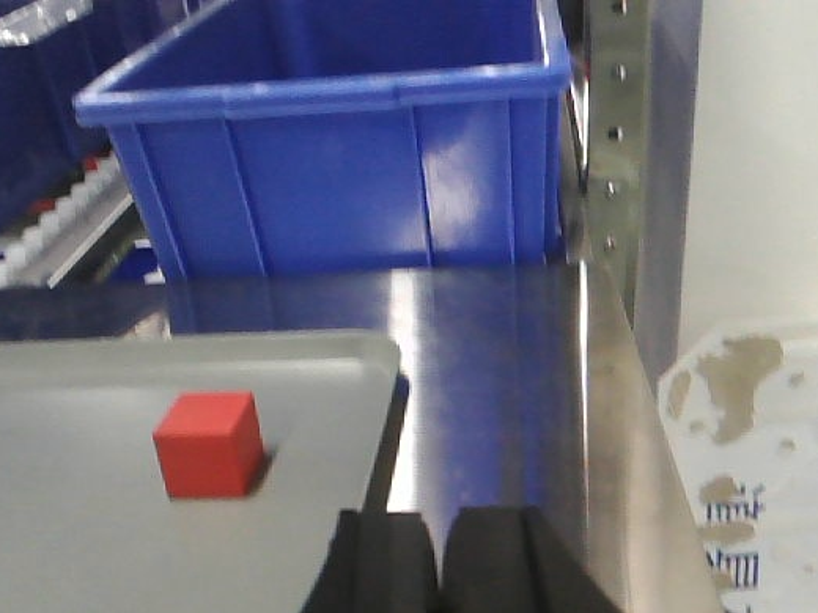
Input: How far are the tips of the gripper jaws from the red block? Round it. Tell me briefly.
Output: The separation between the fingertips and the red block measures 24 cm.
